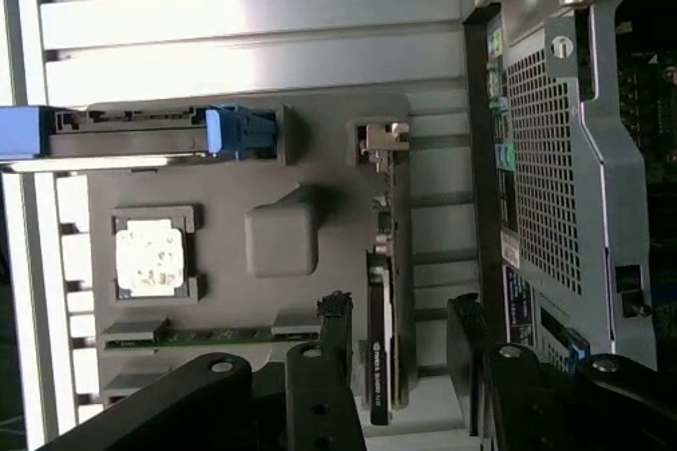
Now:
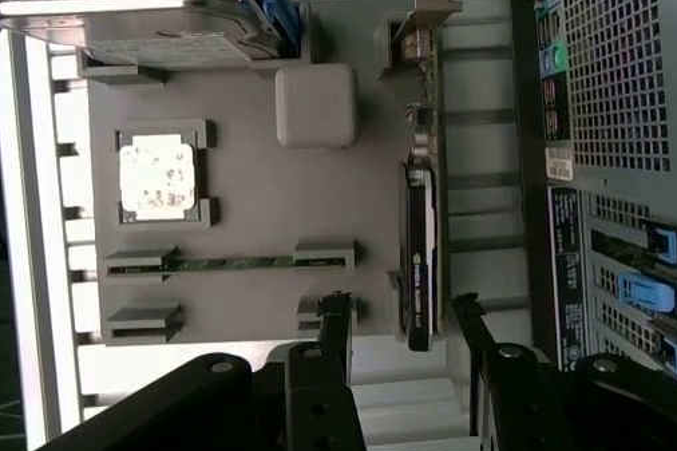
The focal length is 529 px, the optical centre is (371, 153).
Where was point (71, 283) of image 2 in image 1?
[72, 348]
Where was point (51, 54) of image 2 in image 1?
hidden
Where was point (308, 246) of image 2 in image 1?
[286, 320]
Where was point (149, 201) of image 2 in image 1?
[142, 280]
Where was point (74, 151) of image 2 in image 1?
[75, 229]
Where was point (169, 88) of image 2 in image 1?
[160, 175]
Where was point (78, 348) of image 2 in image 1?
[78, 408]
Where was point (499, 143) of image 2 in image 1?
[461, 223]
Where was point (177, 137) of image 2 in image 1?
[167, 222]
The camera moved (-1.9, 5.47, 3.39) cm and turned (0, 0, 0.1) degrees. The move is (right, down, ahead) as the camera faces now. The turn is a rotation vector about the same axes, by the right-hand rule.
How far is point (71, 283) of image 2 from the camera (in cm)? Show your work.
In image 1: (72, 348)
Lens distortion: small
Corrected for the turn = (72, 348) rotated by (0, 0, -0.1) degrees = (72, 349)
Parallax in y = 349 - 283 = 66 px
Pixels from centre = 349 - 153 = 196 px
Depth = (focal length * move down - pixels from centre * move ahead) / parallax = (529 * 5.47 - 196 * 3.39) / 66 = (2893.63 - 664.44) / 66 = 2229.19 / 66 = 33.8 cm
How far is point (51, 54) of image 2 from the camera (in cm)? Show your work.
In image 1: hidden, so can't triangulate
Depth by eye: about 32.9 cm
